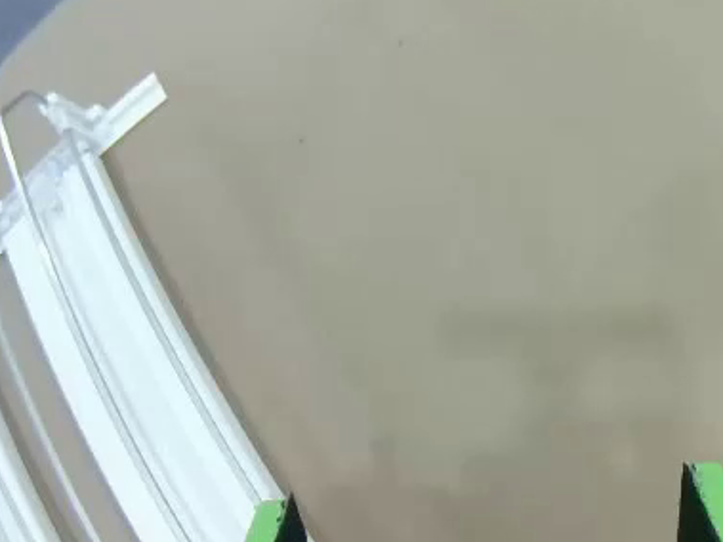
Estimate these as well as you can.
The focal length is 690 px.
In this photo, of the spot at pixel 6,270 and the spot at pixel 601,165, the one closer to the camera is the spot at pixel 601,165.
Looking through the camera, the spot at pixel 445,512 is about 23.7 cm away.
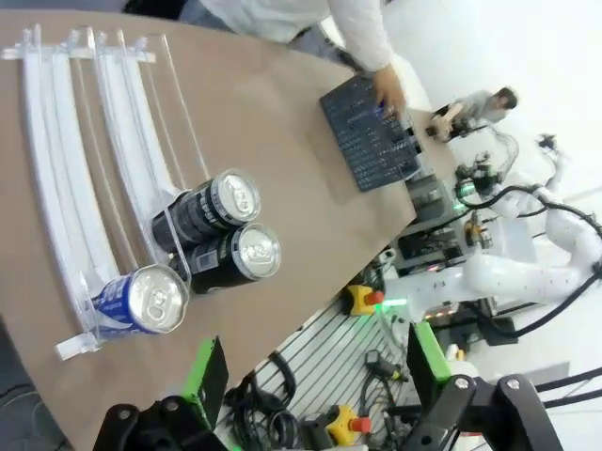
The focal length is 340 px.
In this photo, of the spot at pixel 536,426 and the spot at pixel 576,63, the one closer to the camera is the spot at pixel 536,426.
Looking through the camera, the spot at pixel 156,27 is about 46.2 cm away.
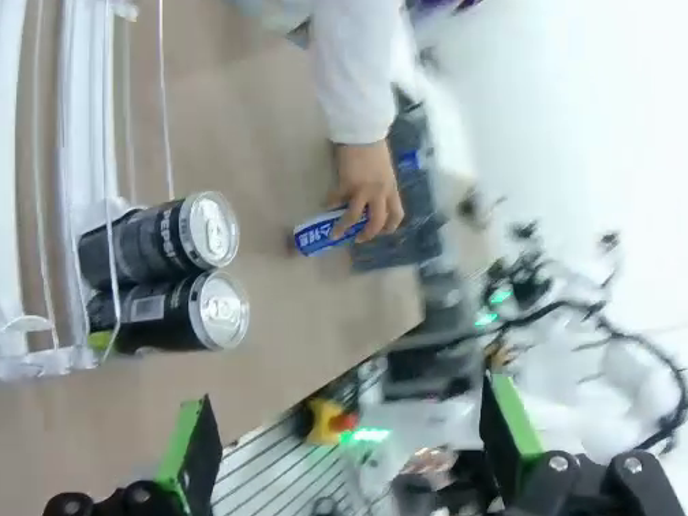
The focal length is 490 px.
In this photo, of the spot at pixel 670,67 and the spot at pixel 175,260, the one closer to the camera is the spot at pixel 175,260.
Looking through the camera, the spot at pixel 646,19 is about 309.6 cm away.
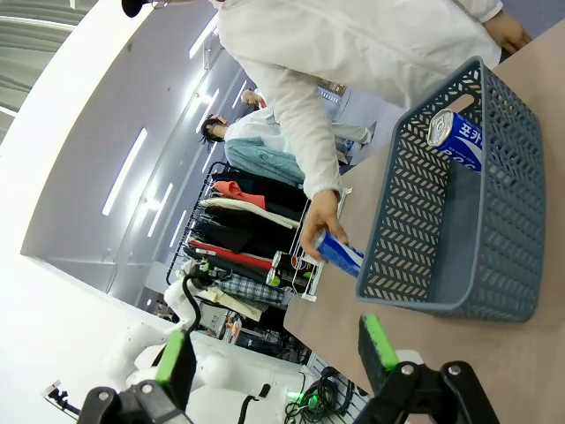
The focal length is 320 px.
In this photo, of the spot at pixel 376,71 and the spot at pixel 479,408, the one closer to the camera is the spot at pixel 479,408.
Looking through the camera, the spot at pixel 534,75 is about 39.0 cm away.
